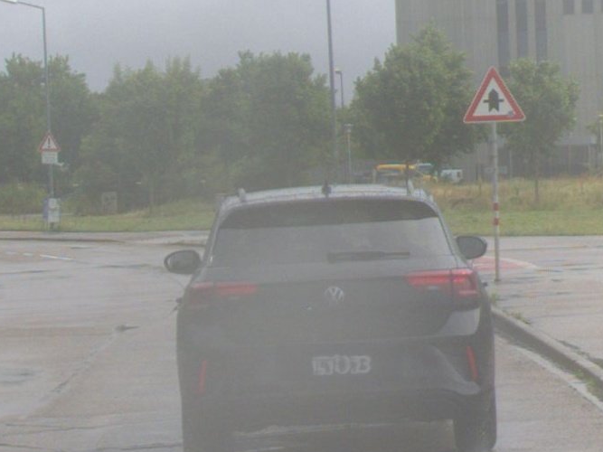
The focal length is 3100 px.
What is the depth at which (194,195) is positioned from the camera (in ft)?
53.8

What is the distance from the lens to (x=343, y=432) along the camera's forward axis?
1644 cm

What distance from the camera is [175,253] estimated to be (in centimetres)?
1632

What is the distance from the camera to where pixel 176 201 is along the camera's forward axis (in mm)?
16334

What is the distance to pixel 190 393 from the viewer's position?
53.7 feet

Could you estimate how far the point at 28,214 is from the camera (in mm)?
16361

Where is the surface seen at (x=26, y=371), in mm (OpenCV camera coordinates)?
(-1452, 763, 16401)

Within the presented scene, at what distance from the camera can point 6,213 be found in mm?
16283

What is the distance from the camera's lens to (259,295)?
645 inches

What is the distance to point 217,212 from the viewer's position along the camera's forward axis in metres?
16.5
